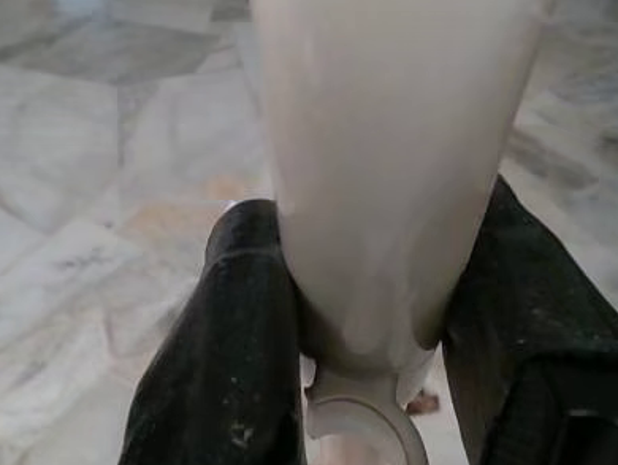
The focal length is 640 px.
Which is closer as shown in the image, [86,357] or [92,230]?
[86,357]

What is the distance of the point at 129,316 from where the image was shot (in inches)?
40.14

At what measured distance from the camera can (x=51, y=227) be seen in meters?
1.169

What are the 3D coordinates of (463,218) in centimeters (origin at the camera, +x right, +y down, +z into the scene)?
(1.6, -0.1, 6.6)

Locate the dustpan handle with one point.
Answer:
[398,108]

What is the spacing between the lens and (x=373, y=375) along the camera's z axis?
0.081m

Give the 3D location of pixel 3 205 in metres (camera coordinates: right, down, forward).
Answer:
(-0.585, -0.051, 1.220)

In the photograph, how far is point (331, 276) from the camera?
7.1 centimetres

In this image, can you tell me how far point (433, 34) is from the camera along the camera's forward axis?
8.5cm

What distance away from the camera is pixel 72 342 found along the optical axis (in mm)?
988

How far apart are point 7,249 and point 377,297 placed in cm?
119.3

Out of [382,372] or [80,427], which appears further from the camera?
[80,427]

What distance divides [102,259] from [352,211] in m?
1.107

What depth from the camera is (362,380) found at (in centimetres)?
8.0

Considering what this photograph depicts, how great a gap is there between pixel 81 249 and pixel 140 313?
7.68 inches

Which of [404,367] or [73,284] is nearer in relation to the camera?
[404,367]

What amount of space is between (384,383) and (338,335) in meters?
0.011

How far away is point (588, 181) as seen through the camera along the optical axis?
1.223 meters
